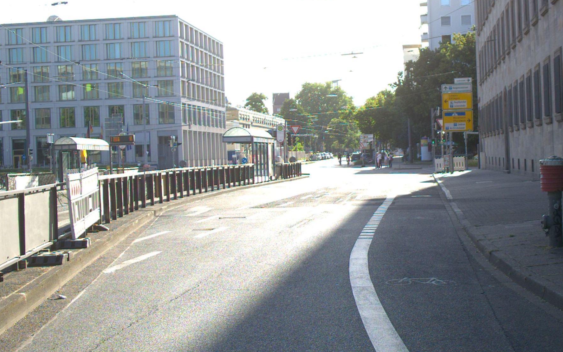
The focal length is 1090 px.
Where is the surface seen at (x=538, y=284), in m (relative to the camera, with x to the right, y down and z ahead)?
(2.89, 1.21, 12.25)

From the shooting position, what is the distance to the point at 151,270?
14268 mm

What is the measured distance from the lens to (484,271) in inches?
558

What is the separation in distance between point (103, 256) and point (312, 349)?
7991mm

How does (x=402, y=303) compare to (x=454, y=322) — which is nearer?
(x=454, y=322)

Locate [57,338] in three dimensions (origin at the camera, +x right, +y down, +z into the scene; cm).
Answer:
(-188, 136, 913)

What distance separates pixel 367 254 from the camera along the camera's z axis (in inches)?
632

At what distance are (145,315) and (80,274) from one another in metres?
3.47

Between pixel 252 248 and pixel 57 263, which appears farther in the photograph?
pixel 252 248

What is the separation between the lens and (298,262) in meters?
15.1

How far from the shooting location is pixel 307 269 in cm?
1418

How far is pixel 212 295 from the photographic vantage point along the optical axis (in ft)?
38.9

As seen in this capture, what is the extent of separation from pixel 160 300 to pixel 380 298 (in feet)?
7.64

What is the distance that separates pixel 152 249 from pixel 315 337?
8726 millimetres

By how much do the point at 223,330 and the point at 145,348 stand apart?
0.93 metres

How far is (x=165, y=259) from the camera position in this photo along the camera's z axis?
15.8 metres

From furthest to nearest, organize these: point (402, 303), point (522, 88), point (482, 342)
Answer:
1. point (522, 88)
2. point (402, 303)
3. point (482, 342)

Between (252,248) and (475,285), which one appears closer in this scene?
(475,285)

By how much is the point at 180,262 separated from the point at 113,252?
2188 millimetres

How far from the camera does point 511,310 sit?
1060 centimetres

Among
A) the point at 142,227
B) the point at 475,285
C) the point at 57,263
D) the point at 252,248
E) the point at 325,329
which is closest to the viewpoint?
the point at 325,329

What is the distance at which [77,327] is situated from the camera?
9.63m

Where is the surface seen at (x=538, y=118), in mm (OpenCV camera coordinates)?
(11247, -2516, 47563)
